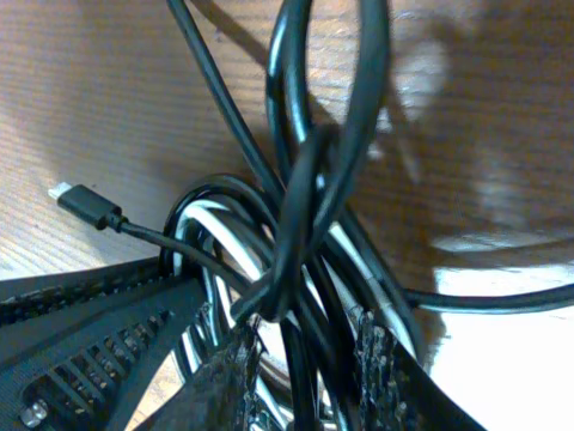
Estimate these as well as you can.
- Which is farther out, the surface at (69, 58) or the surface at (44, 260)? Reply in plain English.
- Looks like the surface at (44, 260).
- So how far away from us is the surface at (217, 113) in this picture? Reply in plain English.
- It's about 124 mm away.
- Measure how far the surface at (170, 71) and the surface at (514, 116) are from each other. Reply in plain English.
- It comes to 102 mm.
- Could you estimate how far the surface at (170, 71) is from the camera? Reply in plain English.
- Roughly 127 mm from the viewpoint.
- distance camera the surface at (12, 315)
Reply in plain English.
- It's about 120 mm away.
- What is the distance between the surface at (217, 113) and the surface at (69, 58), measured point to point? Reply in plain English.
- Around 74 mm, point to point.
